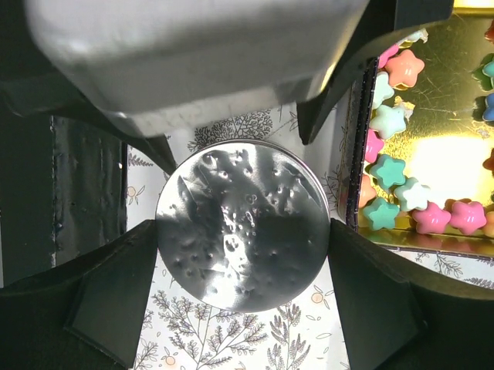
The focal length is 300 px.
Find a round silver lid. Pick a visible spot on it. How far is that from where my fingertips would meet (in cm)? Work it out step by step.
Where the fingertips would meet: at (244, 227), depth ≈ 14.9 cm
Round silver lid: at (242, 212), depth ≈ 13.4 cm
Forward = object depth − fingertip depth = 13.4 − 14.9 = -1.5 cm
Right of the fingertips ≈ -0.1 cm
Down from the fingertips ≈ -0.9 cm
Total distance = √(forward² + right² + down²) = √((-1.5)² + (-0.1)² + (-0.9)²) = 1.8 cm
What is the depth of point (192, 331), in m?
0.269
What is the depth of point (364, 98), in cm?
17.4
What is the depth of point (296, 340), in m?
0.257
